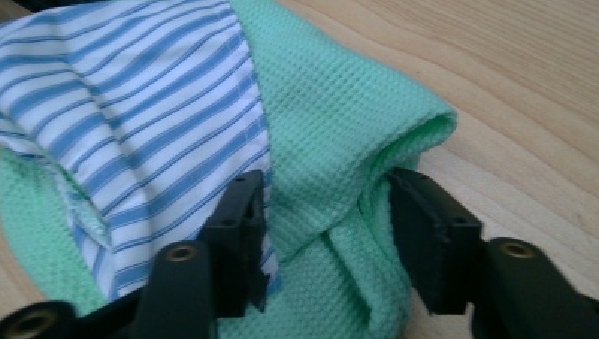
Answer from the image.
For the surface at (47, 211) versus the surface at (453, 233), closer to the camera is the surface at (453, 233).
The distance between the camera and the surface at (0, 211) comes out to 11.4 cm.
The surface at (298, 103) is at a depth of 10.6 cm.
The surface at (159, 218) lies at roughly 9.4 cm from the camera.
The z-distance from the camera to the surface at (50, 39) is 11.2 cm.
The direct distance between the surface at (47, 211) and the surface at (50, 39) works out to 5.9 cm.
The range from the camera to the surface at (462, 96) is 12.7 cm.
